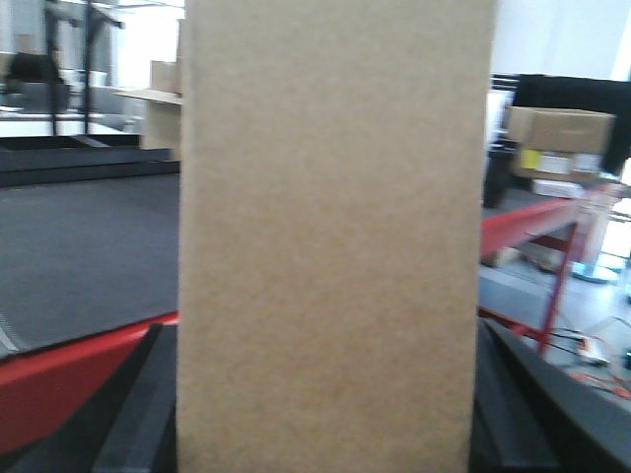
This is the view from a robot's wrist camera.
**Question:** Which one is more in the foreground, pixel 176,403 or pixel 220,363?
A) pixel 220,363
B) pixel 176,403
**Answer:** B)

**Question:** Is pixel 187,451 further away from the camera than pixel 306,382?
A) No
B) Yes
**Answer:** A)

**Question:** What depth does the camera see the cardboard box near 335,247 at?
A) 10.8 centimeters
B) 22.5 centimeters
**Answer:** A)

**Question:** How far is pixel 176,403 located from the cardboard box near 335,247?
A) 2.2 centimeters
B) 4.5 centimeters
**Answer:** B)

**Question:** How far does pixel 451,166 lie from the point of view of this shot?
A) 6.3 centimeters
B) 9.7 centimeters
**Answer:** B)

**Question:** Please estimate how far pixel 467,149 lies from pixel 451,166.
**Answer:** 0.5 centimeters

